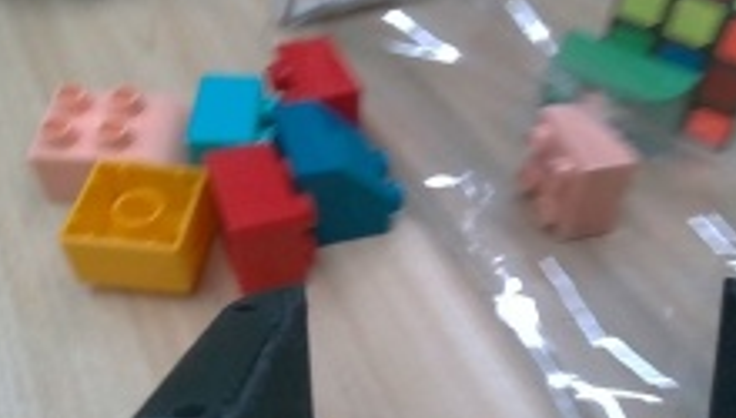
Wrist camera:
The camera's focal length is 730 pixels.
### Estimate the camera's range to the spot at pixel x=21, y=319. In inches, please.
8.3

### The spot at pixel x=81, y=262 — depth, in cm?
20.6

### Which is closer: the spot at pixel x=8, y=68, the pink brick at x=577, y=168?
pink brick at x=577, y=168

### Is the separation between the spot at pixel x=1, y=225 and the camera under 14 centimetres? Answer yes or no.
no

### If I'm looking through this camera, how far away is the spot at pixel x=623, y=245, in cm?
23.3

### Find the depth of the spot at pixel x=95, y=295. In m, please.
0.216

